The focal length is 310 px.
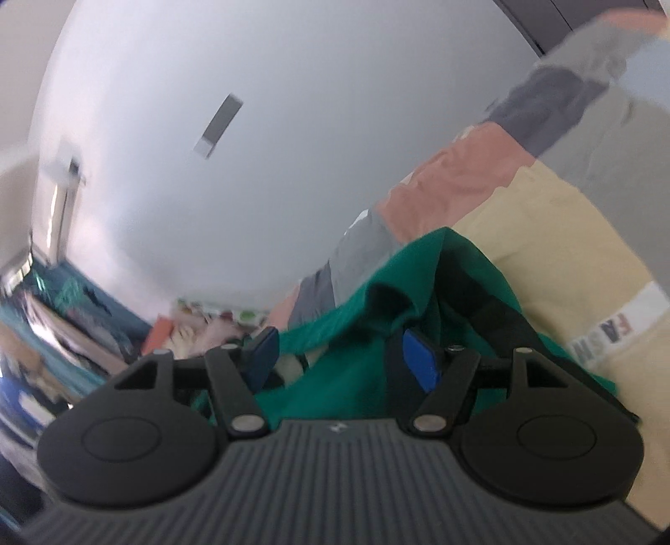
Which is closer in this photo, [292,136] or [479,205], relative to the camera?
[479,205]

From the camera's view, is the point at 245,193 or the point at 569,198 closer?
the point at 569,198

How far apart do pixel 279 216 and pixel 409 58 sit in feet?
3.445

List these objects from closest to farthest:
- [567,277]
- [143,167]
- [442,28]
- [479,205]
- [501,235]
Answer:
[567,277], [501,235], [479,205], [442,28], [143,167]

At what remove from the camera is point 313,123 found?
1.351 metres

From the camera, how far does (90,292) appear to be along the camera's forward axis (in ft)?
5.683

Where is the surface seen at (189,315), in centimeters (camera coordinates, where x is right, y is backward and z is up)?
(-102.2, -191.4, -32.6)

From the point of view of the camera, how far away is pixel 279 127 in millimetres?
1365

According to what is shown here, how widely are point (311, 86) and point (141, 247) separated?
1.482 meters

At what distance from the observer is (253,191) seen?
1.563 metres

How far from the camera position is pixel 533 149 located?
0.274 meters

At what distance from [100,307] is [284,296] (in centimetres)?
137.7

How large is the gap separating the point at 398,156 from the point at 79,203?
2.102m

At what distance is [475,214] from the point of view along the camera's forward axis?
1.025 feet

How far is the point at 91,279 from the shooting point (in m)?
1.874

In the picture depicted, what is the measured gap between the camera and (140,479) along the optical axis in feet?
0.126

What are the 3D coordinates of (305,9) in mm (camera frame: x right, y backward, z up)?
(-155, -1023, 1157)
